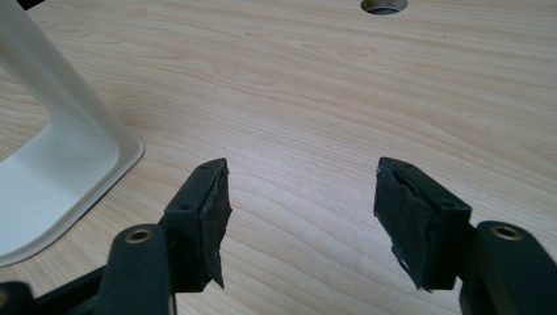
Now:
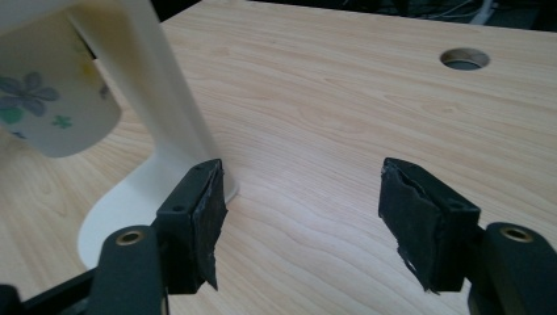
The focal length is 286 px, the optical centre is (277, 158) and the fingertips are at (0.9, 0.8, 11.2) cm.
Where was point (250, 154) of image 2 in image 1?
[159, 115]
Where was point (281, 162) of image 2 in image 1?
[191, 120]
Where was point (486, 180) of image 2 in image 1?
[393, 118]
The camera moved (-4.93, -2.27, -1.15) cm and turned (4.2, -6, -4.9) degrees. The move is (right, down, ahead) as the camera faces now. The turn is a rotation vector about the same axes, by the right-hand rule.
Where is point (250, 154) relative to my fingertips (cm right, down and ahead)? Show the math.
Same point in image 1: (159, 115)
Lens distortion: small
Corrected for the turn = (159, 115) rotated by (-4.2, 6, 4.9) degrees = (197, 129)
Parallax in x = 197 − 250 = -53 px
Pixels from centre = 197 − 277 = -80 px
Depth = (focal length × move right − pixels from centre × move ahead) / parallax = (286 × (-4.93) − (-80) × (-1.15)) / (-53) = (-1409.98 − 92) / (-53) = -1501.98 / (-53) = 28.3 cm
Right of the camera = (x − centre x) × depth / focal length = (250 − 277) × 28.3 / 286 = -2.7 cm
Down from the camera = (y − centre y) × depth / focal length = (154 − 158) × 28.3 / 286 = -0.4 cm
Offset = (right, down, depth) − fingertips = (-2.7, -0.4, 28.3) − (0.9, 0.8, 11.2) = (-3.6, -1.2, 17.1) cm
Would the fingertips close on that exact spot? no
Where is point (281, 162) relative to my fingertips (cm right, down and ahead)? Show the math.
Same point in image 1: (191, 120)
Lens distortion: small
Corrected for the turn = (191, 120) rotated by (-4.2, 6, 4.9) degrees = (226, 136)
Parallax in x = 226 − 281 = -55 px
Pixels from centre = 226 − 277 = -51 px
Depth = (focal length × move right − pixels from centre × move ahead) / parallax = (286 × (-4.93) − (-51) × (-1.15)) / (-55) = (-1409.98 − 58.65) / (-55) = -1468.63 / (-55) = 26.7 cm
Right of the camera = (x − centre x) × depth / focal length = (281 − 277) × 26.7 / 286 = 0.4 cm
Down from the camera = (y − centre y) × depth / focal length = (162 − 158) × 26.7 / 286 = 0.4 cm
Offset = (right, down, depth) − fingertips = (0.4, 0.4, 26.7) − (0.9, 0.8, 11.2) = (-0.5, -0.4, 15.5) cm
Would the fingertips close on that exact spot? no
